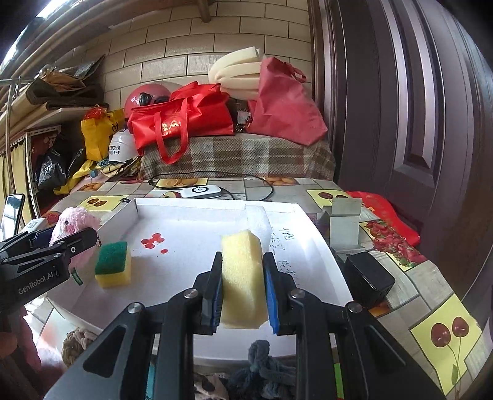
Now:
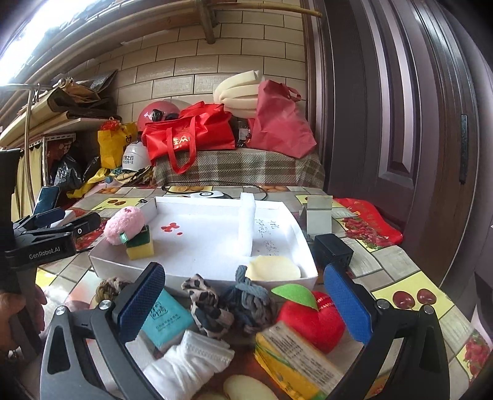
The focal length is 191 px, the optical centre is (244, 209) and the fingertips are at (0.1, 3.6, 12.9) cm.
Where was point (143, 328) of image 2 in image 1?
out of view
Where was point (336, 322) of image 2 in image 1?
out of view
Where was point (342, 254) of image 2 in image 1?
[383, 286]
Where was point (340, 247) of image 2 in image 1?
[379, 275]
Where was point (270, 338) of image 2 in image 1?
out of view
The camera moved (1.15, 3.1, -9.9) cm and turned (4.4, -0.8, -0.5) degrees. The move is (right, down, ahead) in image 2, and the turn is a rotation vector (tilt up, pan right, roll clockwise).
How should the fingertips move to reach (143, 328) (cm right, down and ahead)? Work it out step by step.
Match in image 1: out of view, so can't triangulate
Depth: about 13.2 cm
Right of the camera: about -9.3 cm
Down from the camera: about 11.0 cm
Offset = (right, down, depth) - fingertips = (-9.3, 11.0, 13.2) - (0.1, 3.6, 12.9) = (-9.4, 7.4, 0.3) cm
Between the fingers? no
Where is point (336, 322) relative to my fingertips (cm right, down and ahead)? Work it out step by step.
Match in image 1: out of view, so can't triangulate
Depth: about 12.3 cm
Right of the camera: about 7.6 cm
Down from the camera: about 9.3 cm
Offset = (right, down, depth) - fingertips = (7.6, 9.3, 12.3) - (0.1, 3.6, 12.9) = (7.5, 5.7, -0.6) cm
Between the fingers? no
